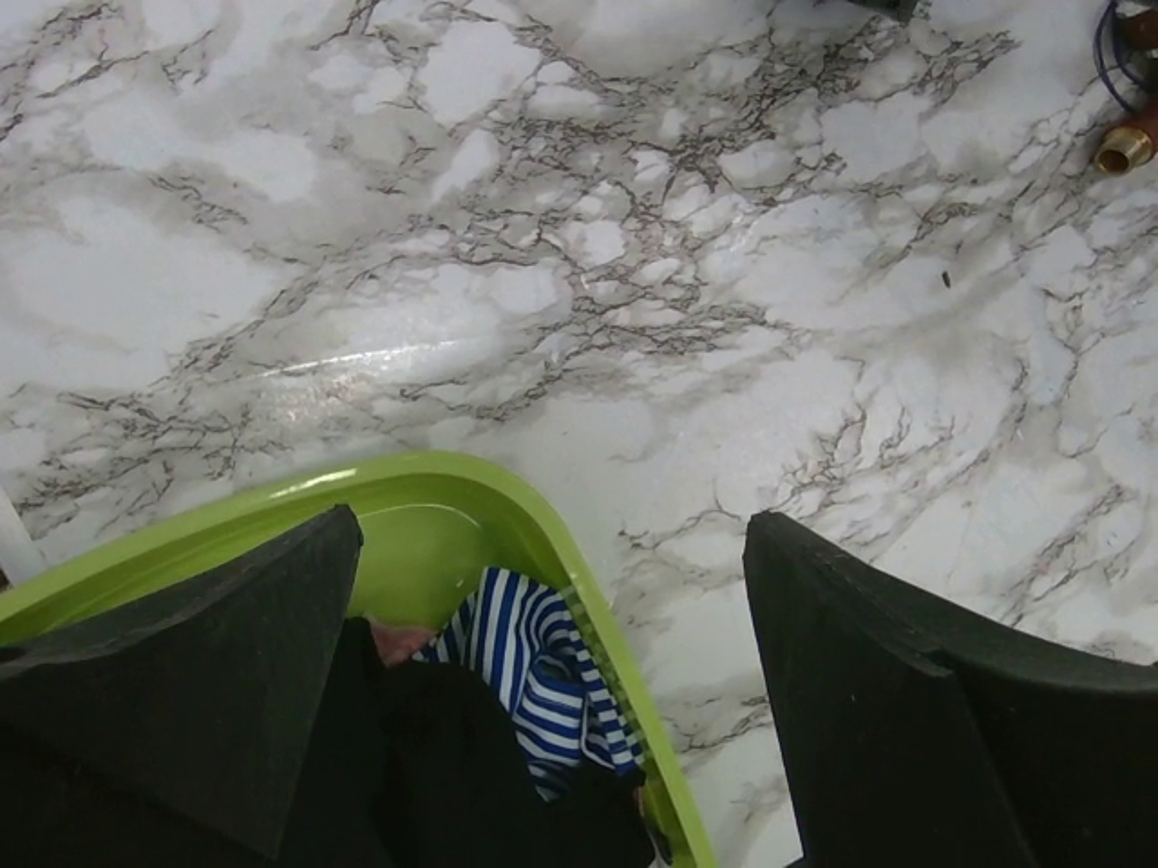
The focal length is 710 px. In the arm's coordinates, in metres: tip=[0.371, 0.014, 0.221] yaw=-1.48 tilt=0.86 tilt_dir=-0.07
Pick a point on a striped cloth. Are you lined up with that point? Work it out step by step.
Striped cloth: at (512, 632)
Where the gripper would land if lowered straight down: (509, 482)
Error right in the picture ≈ 0.004 m
Error up in the picture ≈ -0.070 m
Picture right, in the arm's axes = (cos(yaw), sin(yaw)) = (cos(-1.48), sin(-1.48)) = (0.091, -0.996)
Picture up, in the arm's axes = (-sin(yaw), cos(yaw)) = (0.996, 0.091)
Move = error right · picture right + error up · picture up = 0.004 · (0.091, -0.996) + (-0.070) · (0.996, 0.091) = (-0.069, -0.010) m
Target = tip + move = (0.371, 0.014) + (-0.069, -0.010) = (0.302, 0.004) m
Distance to move = √((-0.069)² + (-0.010)²) = 0.070 m
Lined up (within 0.02 m)? 0.070 ≥ 0.02, so no
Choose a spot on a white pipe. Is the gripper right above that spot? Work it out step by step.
White pipe: at (22, 559)
Where the gripper would land if lowered straight down: (509, 482)
Error right in the picture ≈ -0.211 m
Error up in the picture ≈ -0.039 m
Picture right, in the arm's axes = (cos(yaw), sin(yaw)) = (cos(-1.48), sin(-1.48)) = (0.091, -0.996)
Picture up, in the arm's axes = (-sin(yaw), cos(yaw)) = (0.996, 0.091)
Move = error right · picture right + error up · picture up = -0.211 · (0.091, -0.996) + (-0.039) · (0.996, 0.091) = (-0.058, 0.207) m
Target = tip + move = (0.371, 0.014) + (-0.058, 0.207) = (0.313, 0.221) m
Distance to move = √((-0.058)² + 0.207²) = 0.215 m
Lined up (within 0.02 m)? 0.215 ≥ 0.02, so no
